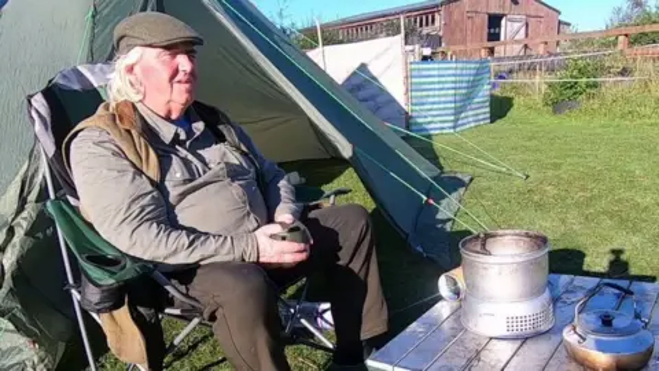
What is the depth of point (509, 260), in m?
1.667
